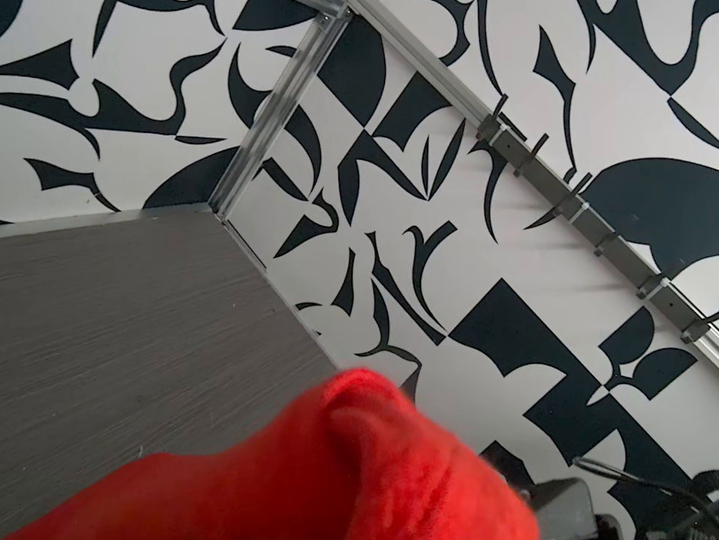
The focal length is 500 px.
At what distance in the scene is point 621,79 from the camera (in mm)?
618

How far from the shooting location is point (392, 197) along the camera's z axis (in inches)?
32.54

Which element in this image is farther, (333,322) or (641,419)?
(333,322)

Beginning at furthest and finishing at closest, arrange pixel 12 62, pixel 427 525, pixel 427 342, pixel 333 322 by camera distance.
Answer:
pixel 333 322
pixel 427 342
pixel 12 62
pixel 427 525

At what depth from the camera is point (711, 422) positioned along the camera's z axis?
0.642 meters

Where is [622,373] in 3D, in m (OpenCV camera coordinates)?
(0.385, 0.140, 0.691)

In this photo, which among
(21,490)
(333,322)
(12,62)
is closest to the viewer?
(21,490)

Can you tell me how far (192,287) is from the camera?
79.8 centimetres

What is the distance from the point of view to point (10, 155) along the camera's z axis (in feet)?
2.121

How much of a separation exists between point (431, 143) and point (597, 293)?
1.085 ft

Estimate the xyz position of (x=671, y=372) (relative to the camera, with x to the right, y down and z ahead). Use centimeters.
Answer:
(43.9, 13.3, 65.4)

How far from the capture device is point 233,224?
101.3 cm

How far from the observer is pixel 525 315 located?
74.7cm

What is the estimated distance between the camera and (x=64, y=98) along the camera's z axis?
637 millimetres

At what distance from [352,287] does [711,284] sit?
0.558m

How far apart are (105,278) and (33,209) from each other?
13.1cm

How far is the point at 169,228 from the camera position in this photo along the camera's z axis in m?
0.854

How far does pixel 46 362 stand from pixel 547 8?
2.447ft

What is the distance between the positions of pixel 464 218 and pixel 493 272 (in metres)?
0.092

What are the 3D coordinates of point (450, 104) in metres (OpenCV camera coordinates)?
(0.145, -0.243, 0.744)

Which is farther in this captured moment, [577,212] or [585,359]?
[585,359]

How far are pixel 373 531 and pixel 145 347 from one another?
0.671 meters

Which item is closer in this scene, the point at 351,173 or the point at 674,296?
the point at 674,296
